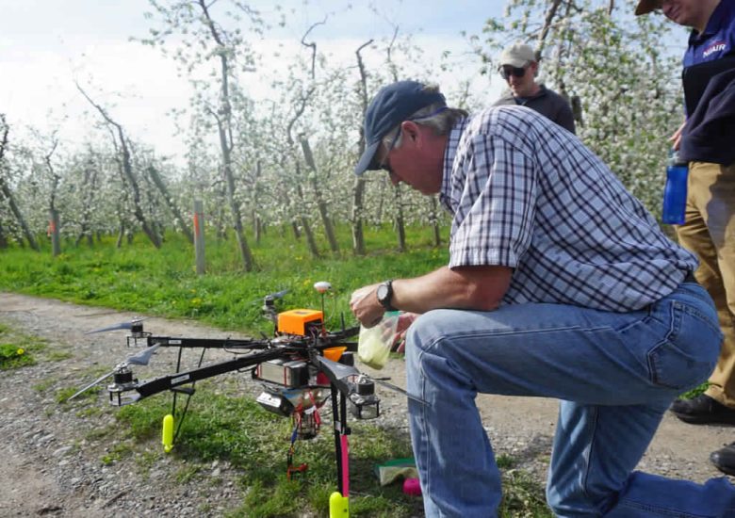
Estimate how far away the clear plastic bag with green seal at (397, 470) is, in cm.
270.9
